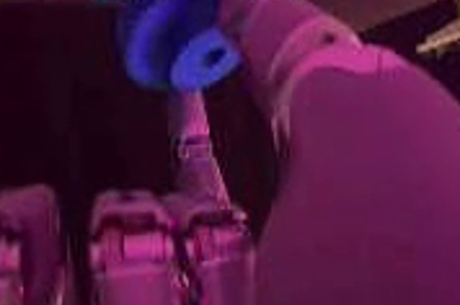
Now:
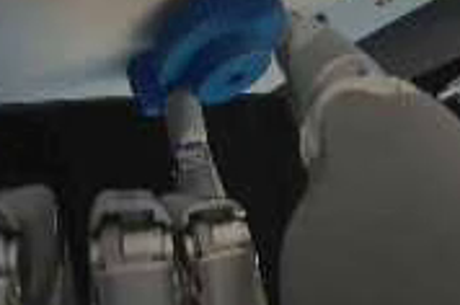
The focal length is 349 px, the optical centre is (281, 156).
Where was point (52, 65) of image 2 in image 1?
out of view
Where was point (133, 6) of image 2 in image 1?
out of view
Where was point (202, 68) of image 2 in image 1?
moved
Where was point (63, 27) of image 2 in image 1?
out of view
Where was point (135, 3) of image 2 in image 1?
out of view
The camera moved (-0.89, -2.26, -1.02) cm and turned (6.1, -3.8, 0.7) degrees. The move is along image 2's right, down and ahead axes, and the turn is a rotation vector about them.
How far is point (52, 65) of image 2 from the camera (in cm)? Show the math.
Same point in image 1: out of view, so can't triangulate
Estimated depth ≈ 12.6 cm
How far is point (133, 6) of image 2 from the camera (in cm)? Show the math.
Same point in image 1: out of view, so can't triangulate
Estimated depth ≈ 11.6 cm
